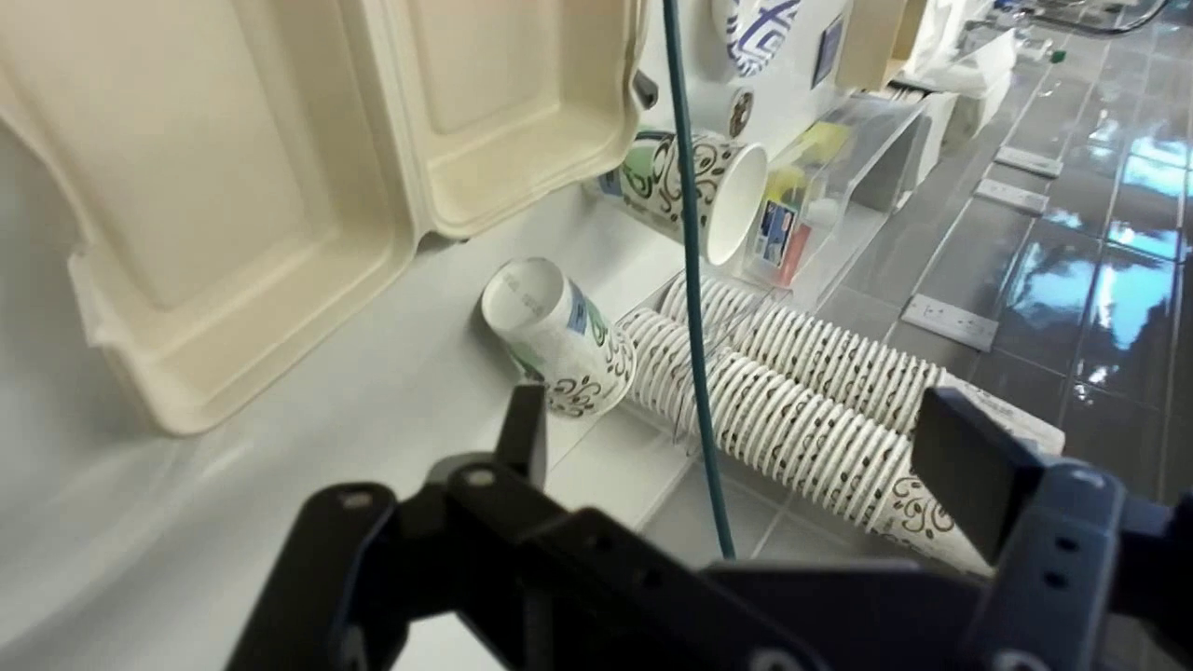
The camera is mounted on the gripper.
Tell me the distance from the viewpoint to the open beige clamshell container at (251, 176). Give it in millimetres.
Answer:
About 286mm
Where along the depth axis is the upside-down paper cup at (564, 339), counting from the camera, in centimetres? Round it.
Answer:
About 46cm
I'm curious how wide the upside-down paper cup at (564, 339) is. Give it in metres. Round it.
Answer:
About 0.07m
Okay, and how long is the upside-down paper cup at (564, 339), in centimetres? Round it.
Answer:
About 14cm
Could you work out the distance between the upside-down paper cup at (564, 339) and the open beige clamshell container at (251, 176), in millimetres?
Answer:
About 222mm
